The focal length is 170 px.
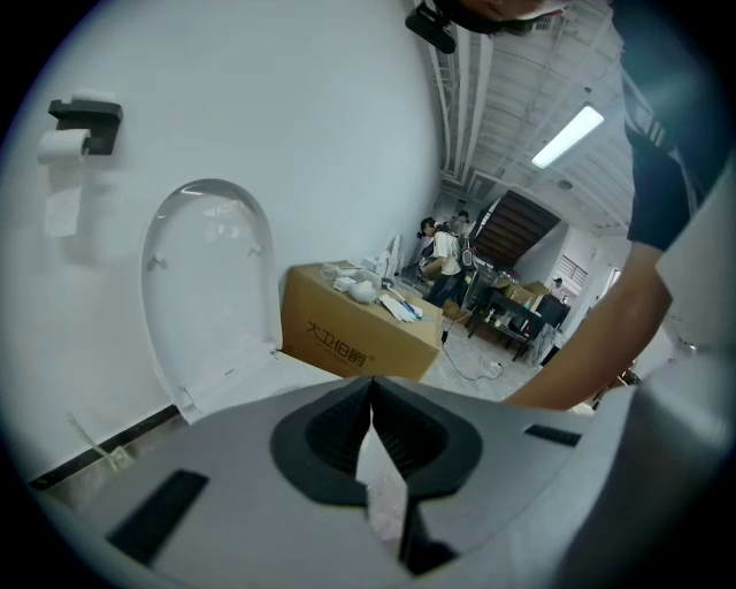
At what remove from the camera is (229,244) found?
0.359 m

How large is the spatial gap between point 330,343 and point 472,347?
89.72 inches

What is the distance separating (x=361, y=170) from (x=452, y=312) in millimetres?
2722

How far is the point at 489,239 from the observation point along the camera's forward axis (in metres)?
3.625

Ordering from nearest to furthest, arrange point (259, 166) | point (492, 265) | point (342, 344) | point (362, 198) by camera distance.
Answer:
point (259, 166) < point (342, 344) < point (362, 198) < point (492, 265)

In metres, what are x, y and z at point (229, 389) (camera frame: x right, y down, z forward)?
(-0.385, 0.268, 0.372)

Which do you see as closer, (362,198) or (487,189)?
(362,198)

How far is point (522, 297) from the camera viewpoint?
89.75 inches

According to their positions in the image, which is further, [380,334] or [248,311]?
[380,334]

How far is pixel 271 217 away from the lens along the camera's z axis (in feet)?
2.012

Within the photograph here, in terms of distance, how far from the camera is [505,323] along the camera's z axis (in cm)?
254.3

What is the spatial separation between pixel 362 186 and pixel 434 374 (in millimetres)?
1725

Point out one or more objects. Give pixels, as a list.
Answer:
- paper holder [83,114]

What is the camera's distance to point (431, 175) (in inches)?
94.53

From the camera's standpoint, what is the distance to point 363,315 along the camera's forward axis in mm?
712

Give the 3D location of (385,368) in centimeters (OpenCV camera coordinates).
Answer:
(7.9, 32.8, 71.9)

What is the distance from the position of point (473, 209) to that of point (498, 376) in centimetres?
400.8

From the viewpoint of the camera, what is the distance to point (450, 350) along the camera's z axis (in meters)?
2.032
